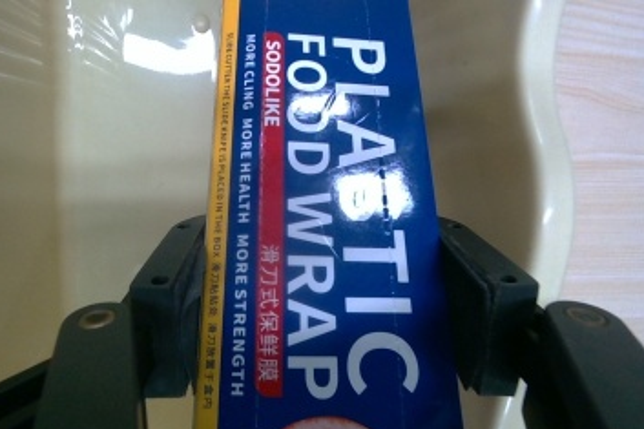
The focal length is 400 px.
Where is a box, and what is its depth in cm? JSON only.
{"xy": [327, 356], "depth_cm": 8.0}
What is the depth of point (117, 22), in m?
0.19
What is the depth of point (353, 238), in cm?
8.7
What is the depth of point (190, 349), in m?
0.08
